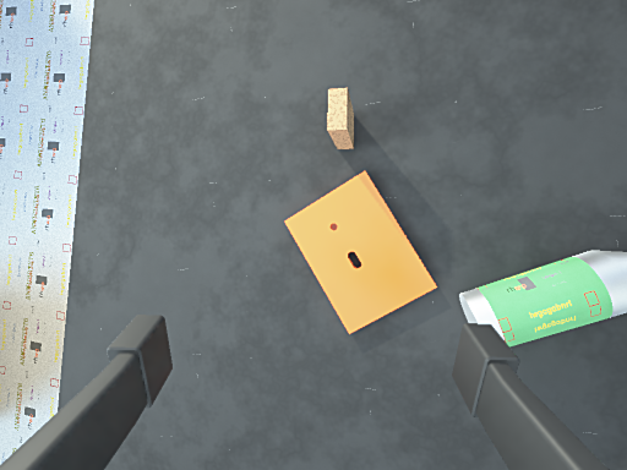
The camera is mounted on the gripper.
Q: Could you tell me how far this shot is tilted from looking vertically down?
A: Roughly 12 deg.
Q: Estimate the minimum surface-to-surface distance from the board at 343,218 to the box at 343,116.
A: Roughly 29mm.
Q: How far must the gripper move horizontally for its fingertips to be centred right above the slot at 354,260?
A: Roughly 12mm.
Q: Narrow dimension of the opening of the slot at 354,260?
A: Roughly 9mm.
